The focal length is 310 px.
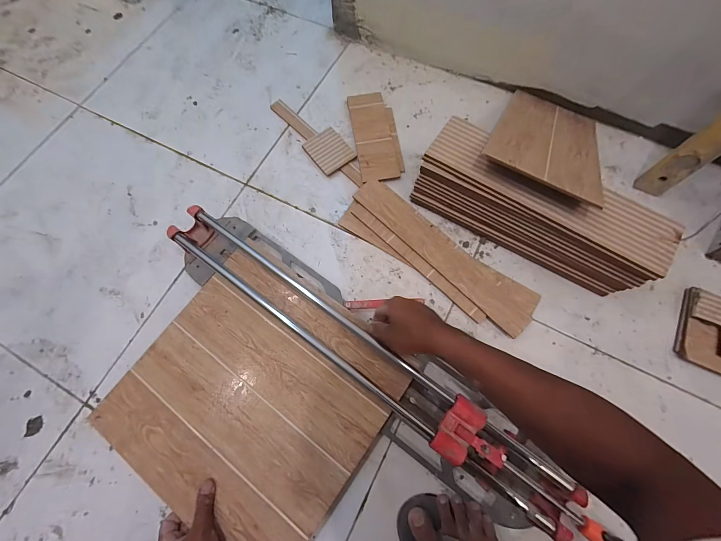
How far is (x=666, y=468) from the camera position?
255 millimetres

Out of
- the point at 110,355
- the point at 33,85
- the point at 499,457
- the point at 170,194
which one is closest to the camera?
the point at 499,457

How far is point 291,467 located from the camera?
0.480 m

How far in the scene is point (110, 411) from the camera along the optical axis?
51.6cm

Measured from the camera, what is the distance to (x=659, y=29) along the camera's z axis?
1.869 ft

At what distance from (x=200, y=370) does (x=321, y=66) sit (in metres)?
0.748

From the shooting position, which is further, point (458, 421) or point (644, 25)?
point (644, 25)

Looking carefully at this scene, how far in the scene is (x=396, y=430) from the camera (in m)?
0.517

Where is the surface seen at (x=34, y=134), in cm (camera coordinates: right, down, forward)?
(-78.2, -32.7, 74.9)

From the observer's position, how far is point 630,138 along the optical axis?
0.677 m

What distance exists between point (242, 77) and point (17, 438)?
0.857 m

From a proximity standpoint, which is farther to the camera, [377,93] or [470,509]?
[377,93]

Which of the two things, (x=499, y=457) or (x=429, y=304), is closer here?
(x=499, y=457)

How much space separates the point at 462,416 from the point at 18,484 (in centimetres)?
71.8

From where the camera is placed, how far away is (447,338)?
1.263 ft

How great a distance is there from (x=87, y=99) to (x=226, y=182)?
0.473 m

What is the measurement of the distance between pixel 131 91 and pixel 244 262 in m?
0.594

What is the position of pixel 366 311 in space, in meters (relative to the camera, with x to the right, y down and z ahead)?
(0.011, 0.076, 0.578)

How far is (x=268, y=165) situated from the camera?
692 millimetres

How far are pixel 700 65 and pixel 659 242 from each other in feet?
1.257

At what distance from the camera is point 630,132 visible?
674mm

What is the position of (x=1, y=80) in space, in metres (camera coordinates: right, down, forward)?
(-0.939, -0.497, 0.817)

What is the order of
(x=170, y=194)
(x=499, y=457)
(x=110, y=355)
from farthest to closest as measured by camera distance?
(x=170, y=194)
(x=110, y=355)
(x=499, y=457)
